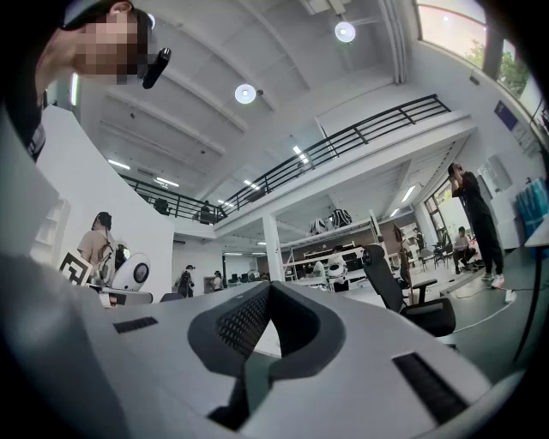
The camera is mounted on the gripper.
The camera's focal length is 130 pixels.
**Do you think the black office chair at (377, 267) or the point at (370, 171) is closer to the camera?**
The black office chair at (377, 267) is closer to the camera.

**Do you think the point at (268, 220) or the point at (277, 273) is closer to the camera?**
The point at (277, 273) is closer to the camera.

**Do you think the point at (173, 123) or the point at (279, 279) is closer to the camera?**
The point at (279, 279) is closer to the camera.

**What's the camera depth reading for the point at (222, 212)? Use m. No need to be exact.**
Somewhere near 4.9m.

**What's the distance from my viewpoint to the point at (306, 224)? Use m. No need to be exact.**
Looks like 4.9m.

